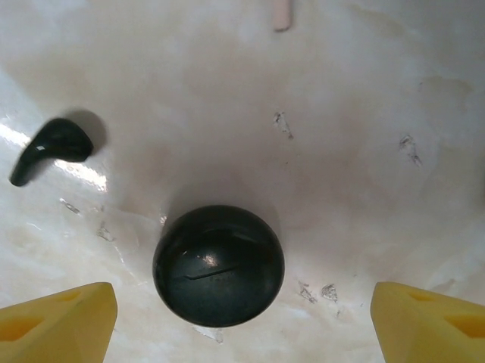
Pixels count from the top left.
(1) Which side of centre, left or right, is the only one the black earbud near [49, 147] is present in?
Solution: left
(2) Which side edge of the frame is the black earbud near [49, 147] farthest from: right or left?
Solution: right
